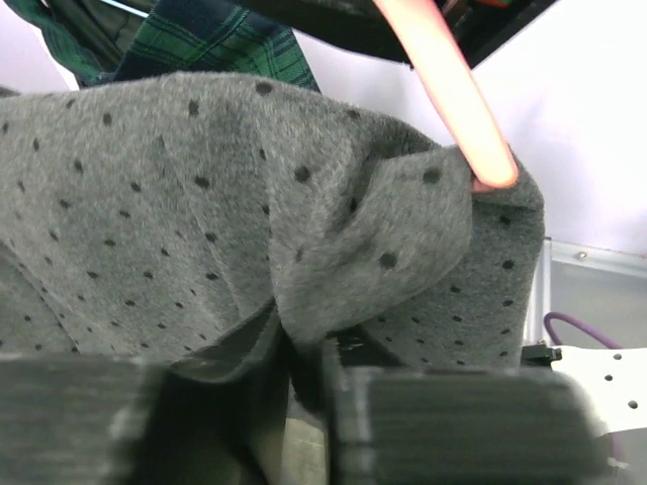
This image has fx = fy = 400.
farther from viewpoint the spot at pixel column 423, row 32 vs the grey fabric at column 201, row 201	the grey fabric at column 201, row 201
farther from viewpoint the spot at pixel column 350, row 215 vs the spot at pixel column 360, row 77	the spot at pixel column 360, row 77
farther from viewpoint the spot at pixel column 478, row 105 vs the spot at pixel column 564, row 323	the spot at pixel column 564, row 323
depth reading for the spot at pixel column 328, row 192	9.4 cm
